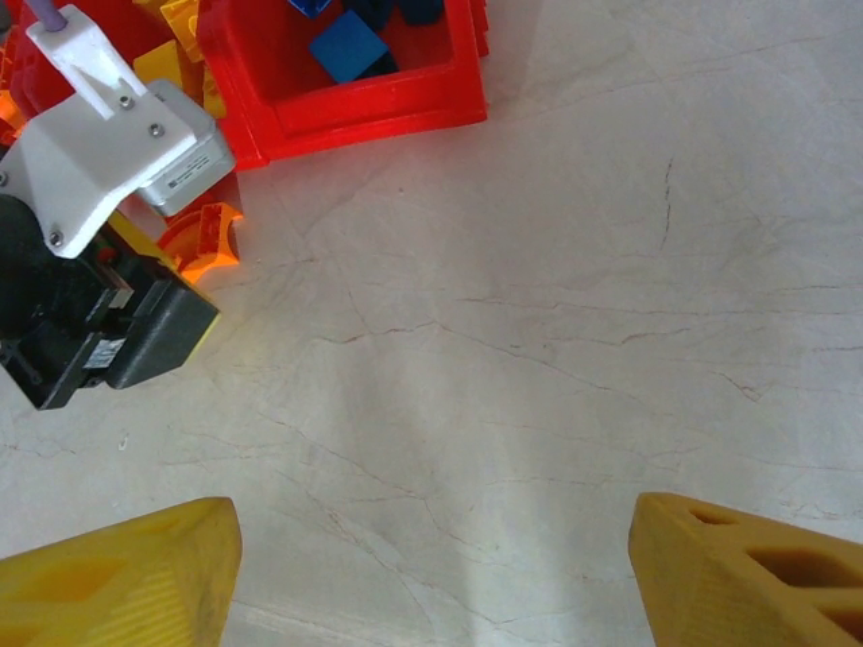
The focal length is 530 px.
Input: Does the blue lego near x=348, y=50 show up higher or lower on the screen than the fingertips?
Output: higher
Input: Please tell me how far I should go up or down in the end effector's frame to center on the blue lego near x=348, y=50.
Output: 80 millimeters up
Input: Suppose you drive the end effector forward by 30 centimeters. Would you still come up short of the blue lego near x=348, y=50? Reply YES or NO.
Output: NO
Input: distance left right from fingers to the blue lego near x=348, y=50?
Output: 43 millimeters left
